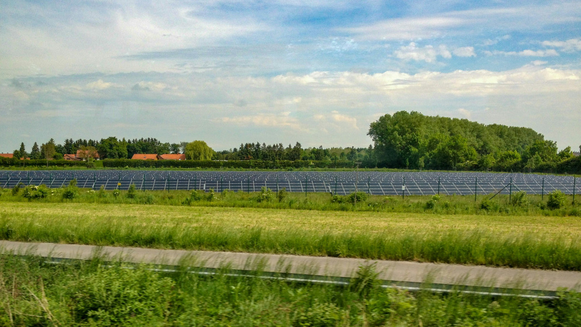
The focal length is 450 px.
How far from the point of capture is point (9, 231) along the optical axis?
11.2m

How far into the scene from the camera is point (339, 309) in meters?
6.27

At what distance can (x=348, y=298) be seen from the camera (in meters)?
6.57

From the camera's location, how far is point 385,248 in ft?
31.2

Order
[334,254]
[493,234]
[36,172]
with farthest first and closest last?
[36,172] → [493,234] → [334,254]

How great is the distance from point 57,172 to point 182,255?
6058 cm

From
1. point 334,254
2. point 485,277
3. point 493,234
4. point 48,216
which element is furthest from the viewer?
point 48,216

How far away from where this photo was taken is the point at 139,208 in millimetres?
25594

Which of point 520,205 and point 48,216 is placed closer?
point 48,216

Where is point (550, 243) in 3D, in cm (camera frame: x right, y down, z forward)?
(566, 174, 970)

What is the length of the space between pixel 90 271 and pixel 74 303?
1.10m

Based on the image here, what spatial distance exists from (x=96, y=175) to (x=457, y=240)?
181ft

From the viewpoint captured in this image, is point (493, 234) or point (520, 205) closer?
point (493, 234)

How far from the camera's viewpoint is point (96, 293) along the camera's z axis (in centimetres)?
638

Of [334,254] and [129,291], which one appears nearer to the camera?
[129,291]

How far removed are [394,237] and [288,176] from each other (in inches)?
1702

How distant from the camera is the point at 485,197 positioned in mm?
28703

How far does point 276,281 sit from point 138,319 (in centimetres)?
213

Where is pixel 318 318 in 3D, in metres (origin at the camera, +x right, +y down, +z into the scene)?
(0.38, 2.06, 5.93)

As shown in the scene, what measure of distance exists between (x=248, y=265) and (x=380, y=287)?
2.30 m

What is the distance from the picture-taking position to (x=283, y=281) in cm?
709

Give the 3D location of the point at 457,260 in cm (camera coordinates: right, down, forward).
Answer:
(345, 201, 920)

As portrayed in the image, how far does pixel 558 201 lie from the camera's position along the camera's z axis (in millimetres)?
27250
